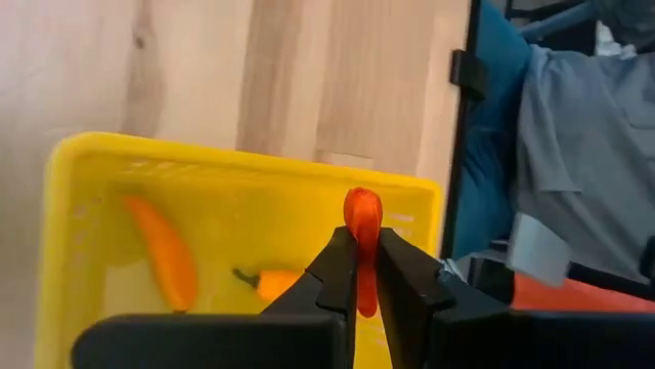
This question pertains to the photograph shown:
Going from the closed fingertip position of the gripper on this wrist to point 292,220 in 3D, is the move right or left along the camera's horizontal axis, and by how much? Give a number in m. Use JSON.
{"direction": "left", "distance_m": 0.031}

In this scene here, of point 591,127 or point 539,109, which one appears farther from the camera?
point 539,109

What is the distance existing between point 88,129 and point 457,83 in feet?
0.794

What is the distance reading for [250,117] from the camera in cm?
16.1

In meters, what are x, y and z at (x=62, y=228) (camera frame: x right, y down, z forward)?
(-0.062, 0.009, 0.076)

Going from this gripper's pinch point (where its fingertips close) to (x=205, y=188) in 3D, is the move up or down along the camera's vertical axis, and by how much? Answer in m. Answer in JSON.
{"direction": "up", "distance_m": 0.019}

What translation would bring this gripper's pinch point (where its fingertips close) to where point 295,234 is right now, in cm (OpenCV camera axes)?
(-2.9, 0.6, 7.2)

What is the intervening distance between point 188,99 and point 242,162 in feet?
0.204

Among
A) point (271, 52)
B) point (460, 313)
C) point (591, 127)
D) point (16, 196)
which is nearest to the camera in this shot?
point (460, 313)

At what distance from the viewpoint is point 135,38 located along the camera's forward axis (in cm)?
12.8

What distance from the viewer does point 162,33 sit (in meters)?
0.133

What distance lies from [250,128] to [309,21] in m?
0.067

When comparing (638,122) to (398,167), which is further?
(638,122)

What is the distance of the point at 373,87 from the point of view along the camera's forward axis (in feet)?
0.687

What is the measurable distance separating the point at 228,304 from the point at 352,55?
0.502 ft

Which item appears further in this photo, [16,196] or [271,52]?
[271,52]

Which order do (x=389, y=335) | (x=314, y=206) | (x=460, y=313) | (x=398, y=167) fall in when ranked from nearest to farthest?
(x=460, y=313), (x=389, y=335), (x=314, y=206), (x=398, y=167)

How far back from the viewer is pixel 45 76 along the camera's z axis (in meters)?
0.113

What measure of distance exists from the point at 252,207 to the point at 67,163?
0.306 ft

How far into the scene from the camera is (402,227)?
6.77 inches

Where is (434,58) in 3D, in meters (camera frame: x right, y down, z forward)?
(0.077, -0.096, 0.245)

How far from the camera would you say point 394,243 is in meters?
0.090

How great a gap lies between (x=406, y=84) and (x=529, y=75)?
571 millimetres

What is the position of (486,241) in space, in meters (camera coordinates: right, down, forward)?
(0.332, 0.113, 0.701)

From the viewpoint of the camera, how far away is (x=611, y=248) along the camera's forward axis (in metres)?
0.565

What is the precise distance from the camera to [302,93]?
0.583ft

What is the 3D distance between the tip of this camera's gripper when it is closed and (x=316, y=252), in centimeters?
8.6
